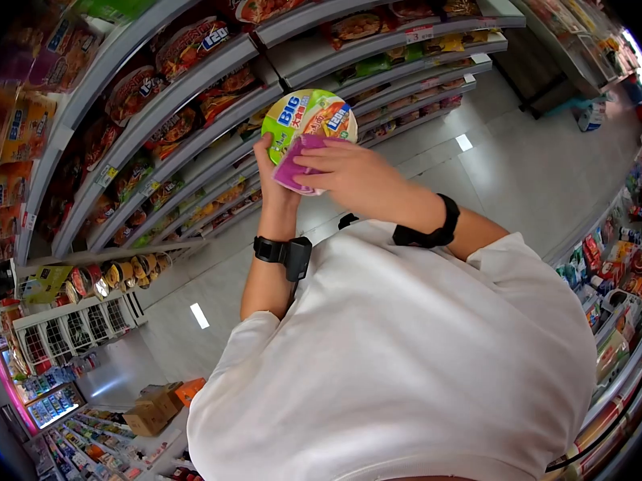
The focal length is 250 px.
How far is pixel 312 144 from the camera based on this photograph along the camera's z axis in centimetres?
32.6

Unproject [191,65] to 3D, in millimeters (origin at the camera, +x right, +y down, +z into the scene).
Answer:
(-211, -291, 287)

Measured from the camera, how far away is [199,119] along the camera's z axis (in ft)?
1.517

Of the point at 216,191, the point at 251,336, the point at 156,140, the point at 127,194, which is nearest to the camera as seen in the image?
the point at 251,336

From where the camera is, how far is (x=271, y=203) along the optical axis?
36.6cm

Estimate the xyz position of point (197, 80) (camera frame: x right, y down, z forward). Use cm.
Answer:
(-21.5, -28.2, 32.5)

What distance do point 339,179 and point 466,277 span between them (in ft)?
0.620

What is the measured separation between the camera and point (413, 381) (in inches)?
6.20

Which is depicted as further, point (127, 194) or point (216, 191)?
point (216, 191)

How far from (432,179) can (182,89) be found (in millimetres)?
1323

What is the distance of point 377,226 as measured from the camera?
0.424 m

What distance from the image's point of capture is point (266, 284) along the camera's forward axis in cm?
39.2

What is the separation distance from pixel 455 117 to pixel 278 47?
1203 mm

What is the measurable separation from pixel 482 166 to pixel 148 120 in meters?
1.573

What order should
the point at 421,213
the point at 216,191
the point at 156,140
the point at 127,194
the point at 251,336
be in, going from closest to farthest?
the point at 421,213 → the point at 251,336 → the point at 156,140 → the point at 127,194 → the point at 216,191

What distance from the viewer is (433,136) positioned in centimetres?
123.7

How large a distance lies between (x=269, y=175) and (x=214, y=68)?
0.228 metres

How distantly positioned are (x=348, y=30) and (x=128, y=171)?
0.633 meters

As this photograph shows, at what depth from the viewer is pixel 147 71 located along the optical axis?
0.864 feet

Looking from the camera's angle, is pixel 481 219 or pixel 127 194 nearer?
pixel 481 219

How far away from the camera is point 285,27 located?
0.293 metres

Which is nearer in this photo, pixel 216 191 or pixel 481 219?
pixel 481 219

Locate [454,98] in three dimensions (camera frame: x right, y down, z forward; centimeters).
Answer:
(68.7, -72.8, 97.4)
